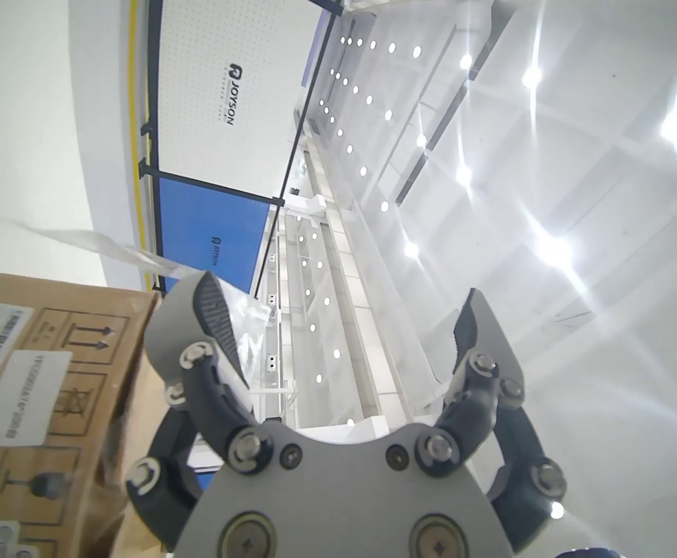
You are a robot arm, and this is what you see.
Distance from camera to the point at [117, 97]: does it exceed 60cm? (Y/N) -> Y
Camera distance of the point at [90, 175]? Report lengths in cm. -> That's 128.2cm.
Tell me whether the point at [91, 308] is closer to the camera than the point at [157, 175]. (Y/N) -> Y
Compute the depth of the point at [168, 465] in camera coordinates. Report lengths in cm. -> The camera is 6.8cm from the point at [168, 465].
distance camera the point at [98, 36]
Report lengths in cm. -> 104.0cm.
